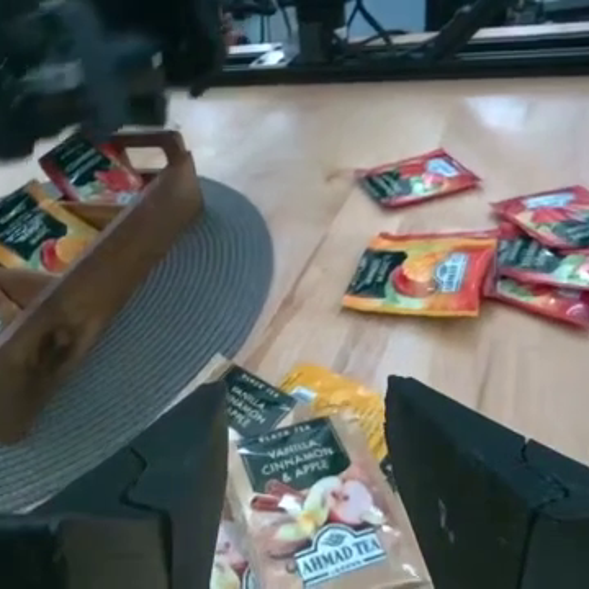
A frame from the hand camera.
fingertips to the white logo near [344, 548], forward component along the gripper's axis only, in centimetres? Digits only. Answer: 5.5
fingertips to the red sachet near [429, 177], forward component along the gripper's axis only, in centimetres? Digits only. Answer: 31.0
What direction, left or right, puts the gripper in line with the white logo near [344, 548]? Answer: right
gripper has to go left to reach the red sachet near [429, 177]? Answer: No.
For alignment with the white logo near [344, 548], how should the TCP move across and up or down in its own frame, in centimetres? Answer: 2.3 to the right, 9.7 down
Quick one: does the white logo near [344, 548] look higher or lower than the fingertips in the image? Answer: Lower.
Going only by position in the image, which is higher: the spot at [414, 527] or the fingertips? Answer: The fingertips.
